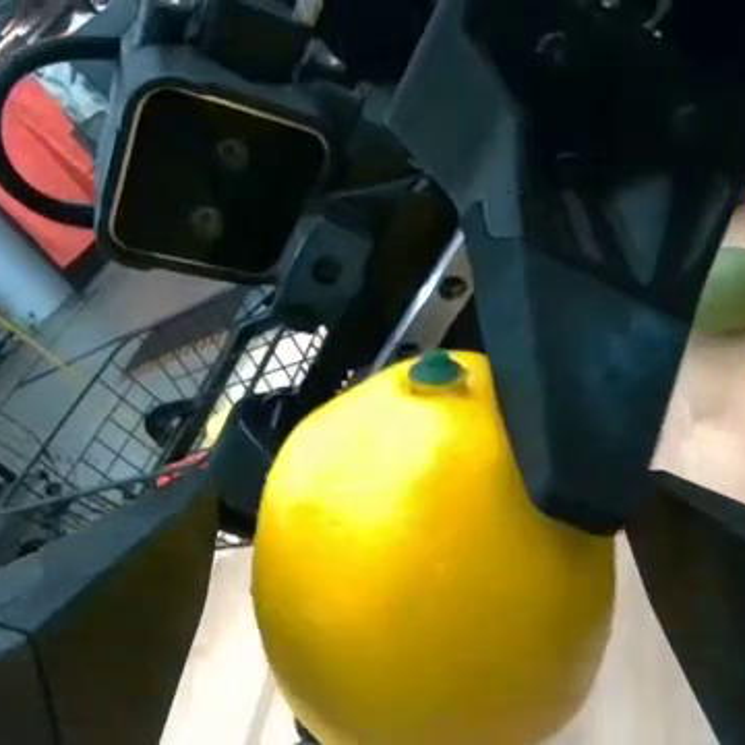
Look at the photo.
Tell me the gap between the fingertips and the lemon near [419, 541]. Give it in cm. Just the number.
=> 3.4
